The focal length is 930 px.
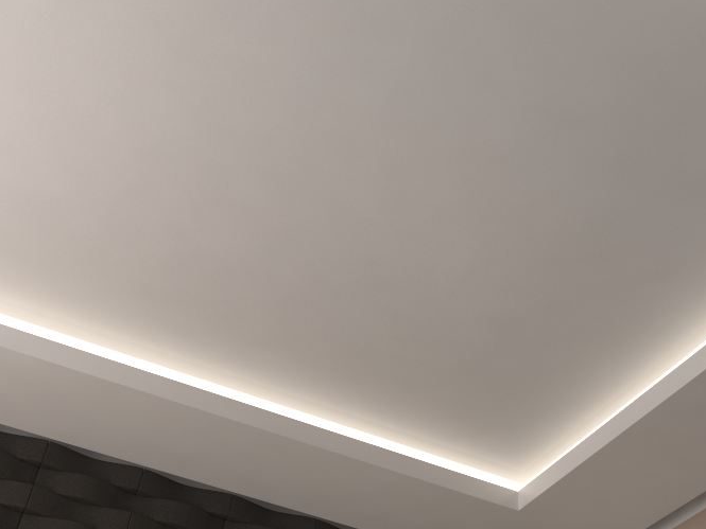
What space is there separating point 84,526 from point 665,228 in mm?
2483

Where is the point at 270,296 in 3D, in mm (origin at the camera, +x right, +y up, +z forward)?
(-297, -114, 3380)

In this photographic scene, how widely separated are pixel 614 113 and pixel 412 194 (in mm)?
672

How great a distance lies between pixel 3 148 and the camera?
2.95 m

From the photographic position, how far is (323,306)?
3.40 metres

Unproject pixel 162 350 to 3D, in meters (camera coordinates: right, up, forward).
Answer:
(-0.74, -0.33, 3.68)

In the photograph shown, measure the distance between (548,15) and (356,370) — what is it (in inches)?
68.1

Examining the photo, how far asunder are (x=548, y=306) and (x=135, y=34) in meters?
1.67

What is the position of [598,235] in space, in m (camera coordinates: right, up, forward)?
(0.80, 0.09, 3.00)

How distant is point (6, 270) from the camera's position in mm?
3399

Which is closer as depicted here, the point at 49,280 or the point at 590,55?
the point at 590,55

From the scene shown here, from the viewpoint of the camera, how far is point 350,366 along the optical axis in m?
3.66

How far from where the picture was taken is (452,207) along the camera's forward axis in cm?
297

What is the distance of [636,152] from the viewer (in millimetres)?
2729

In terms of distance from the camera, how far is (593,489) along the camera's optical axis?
3849 millimetres

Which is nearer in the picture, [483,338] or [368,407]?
[483,338]

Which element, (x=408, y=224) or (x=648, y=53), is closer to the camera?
(x=648, y=53)

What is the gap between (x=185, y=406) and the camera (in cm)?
363

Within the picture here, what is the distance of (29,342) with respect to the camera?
11.5ft

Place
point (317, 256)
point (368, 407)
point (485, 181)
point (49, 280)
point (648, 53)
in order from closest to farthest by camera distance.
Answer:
point (648, 53) < point (485, 181) < point (317, 256) < point (49, 280) < point (368, 407)

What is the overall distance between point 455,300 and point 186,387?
1.13m

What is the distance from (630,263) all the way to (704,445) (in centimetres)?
93

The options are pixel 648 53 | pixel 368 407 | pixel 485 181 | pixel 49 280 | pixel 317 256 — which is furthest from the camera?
pixel 368 407
